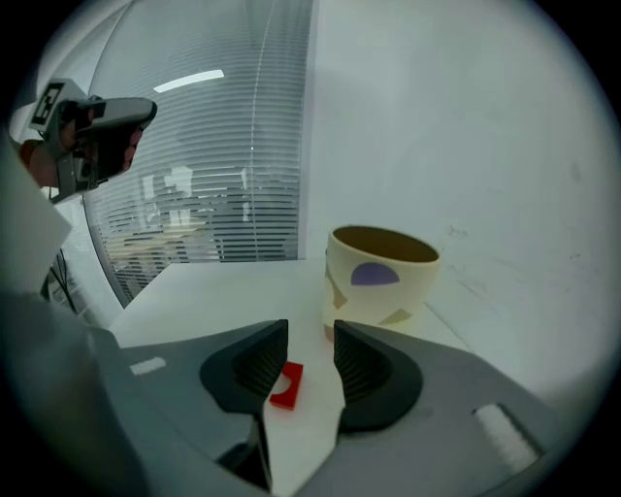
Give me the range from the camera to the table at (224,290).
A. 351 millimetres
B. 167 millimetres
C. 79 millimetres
A.
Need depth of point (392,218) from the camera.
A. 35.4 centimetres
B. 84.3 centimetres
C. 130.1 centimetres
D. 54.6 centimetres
D.
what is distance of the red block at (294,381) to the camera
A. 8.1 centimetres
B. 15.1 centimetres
B.
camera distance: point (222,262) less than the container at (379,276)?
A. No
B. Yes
A.
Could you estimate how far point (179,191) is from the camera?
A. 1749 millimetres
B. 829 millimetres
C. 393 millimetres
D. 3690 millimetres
C.
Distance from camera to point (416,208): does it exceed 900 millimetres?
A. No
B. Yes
A.
